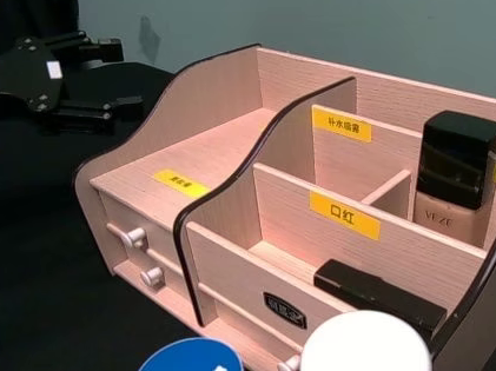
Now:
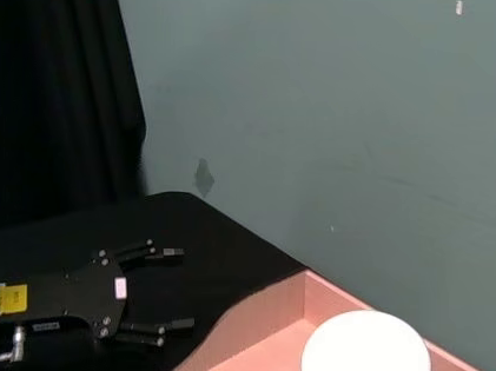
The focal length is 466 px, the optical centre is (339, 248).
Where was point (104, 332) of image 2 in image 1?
[42, 107]
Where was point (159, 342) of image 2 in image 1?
[105, 116]
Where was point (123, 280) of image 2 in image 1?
[56, 64]
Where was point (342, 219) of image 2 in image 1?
[296, 37]
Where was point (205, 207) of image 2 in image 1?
[155, 71]
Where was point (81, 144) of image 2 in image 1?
[7, 20]
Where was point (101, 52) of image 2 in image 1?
out of view
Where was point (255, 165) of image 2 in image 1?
[198, 4]
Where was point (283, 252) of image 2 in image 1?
hidden
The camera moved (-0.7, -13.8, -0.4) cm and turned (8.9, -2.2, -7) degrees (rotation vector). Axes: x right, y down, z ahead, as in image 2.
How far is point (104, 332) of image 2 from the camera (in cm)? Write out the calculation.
In image 1: (42, 107)
Lens distortion: small
Corrected for the turn = (42, 107) rotated by (-8.9, 2.2, 7) degrees = (91, 154)
Disparity in y = 154 - 332 = -178 px
Pixels from centre = 154 - 248 = -94 px
Depth = (focal length * move down - pixels from centre * move ahead) / disparity = (466 * (-13.8) - (-94) * (-0.4)) / (-178) = (-6430.8 - 37.6) / (-178) = -6468.4 / (-178) = 36.3 cm
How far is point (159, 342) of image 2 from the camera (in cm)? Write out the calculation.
In image 1: (105, 116)
Lens distortion: small
Corrected for the turn = (105, 116) rotated by (-8.9, 2.2, 7) degrees = (147, 168)
Disparity in y = 168 - 342 = -174 px
Pixels from centre = 168 - 248 = -80 px
Depth = (focal length * move down - pixels from centre * move ahead) / disparity = (466 * (-13.8) - (-80) * (-0.4)) / (-174) = (-6430.8 - 32) / (-174) = -6462.8 / (-174) = 37.1 cm
